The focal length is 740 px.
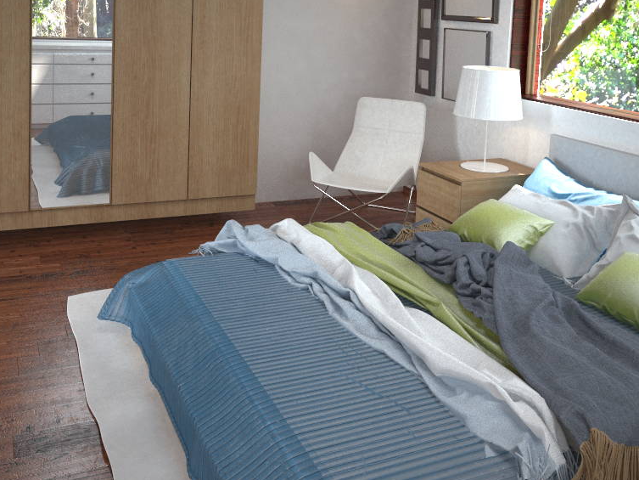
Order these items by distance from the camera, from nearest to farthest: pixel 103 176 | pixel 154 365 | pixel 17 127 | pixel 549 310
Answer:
pixel 549 310 < pixel 154 365 < pixel 17 127 < pixel 103 176

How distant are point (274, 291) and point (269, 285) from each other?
0.07 m

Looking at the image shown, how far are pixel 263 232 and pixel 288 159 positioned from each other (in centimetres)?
196

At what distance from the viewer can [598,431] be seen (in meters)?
1.96

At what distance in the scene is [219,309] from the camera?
2839 millimetres

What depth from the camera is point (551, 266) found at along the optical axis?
3334 mm

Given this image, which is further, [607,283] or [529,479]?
[607,283]

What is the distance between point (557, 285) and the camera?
318 cm

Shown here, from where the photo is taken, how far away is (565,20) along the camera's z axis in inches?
164

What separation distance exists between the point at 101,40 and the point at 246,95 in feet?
3.01

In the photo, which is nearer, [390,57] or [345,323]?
[345,323]

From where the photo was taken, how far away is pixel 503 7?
446cm

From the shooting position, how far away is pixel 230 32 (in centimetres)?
432

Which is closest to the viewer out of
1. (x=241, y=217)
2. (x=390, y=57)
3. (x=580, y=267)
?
(x=580, y=267)

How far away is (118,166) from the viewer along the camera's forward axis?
14.1 ft

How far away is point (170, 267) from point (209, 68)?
155 centimetres

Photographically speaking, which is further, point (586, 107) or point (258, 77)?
point (258, 77)

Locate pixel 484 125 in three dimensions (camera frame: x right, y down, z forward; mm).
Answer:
(1086, -736, 4797)

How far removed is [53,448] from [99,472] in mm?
209

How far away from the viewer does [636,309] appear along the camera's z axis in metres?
2.74

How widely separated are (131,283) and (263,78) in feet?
7.48

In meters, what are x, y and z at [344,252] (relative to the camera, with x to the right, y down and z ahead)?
(0.11, 0.05, 3.22)

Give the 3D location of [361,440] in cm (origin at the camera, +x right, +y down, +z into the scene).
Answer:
(11, 51, 209)
